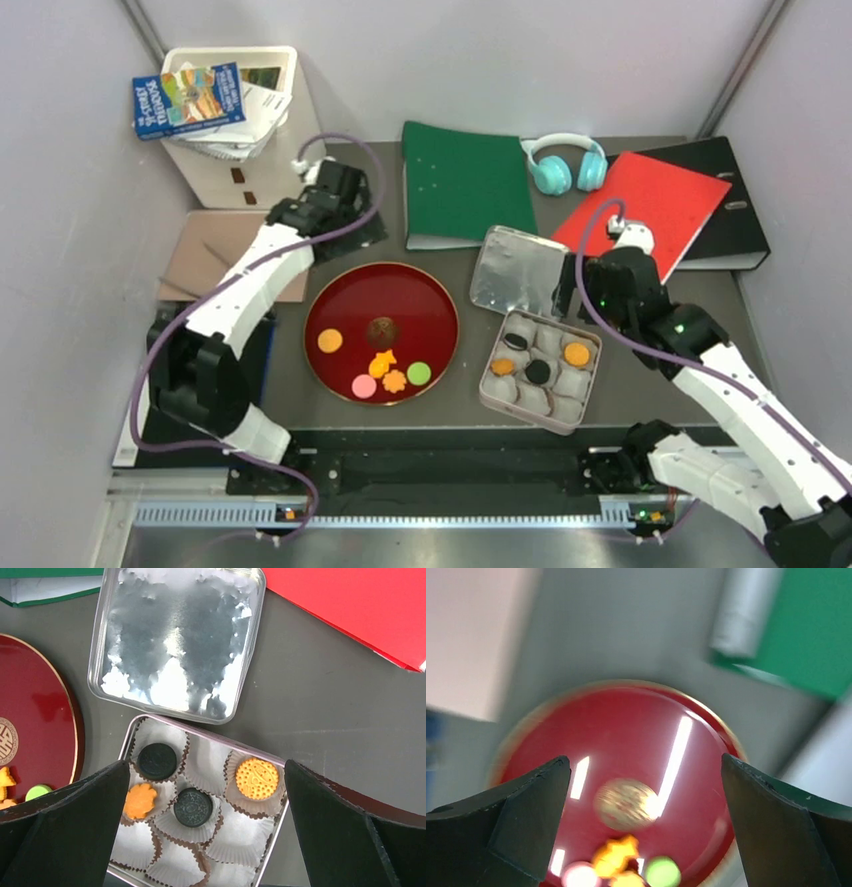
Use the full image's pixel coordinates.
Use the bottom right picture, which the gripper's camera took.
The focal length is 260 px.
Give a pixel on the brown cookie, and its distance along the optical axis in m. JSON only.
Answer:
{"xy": [623, 803], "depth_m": 0.317}

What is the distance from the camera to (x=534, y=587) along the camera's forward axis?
254 millimetres

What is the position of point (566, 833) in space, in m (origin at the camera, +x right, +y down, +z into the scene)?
(-0.092, 0.128, 0.314)

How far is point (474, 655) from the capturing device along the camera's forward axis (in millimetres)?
250

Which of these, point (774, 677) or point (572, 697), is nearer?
point (774, 677)

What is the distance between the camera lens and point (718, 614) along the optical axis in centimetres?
28.8

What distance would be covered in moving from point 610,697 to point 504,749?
0.426 ft

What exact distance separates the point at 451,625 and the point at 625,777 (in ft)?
0.763

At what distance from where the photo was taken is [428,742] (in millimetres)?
270

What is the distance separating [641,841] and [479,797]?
0.917ft

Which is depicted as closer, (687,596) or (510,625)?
(510,625)

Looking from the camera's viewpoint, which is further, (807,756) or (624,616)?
(807,756)

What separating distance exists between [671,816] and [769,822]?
255 millimetres

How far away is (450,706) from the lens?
0.842ft

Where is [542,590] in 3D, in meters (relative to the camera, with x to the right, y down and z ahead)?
(-0.099, -0.137, 0.257)

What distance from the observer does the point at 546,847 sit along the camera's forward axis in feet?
0.377

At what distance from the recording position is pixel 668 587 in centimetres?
27.4

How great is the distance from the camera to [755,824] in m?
0.101
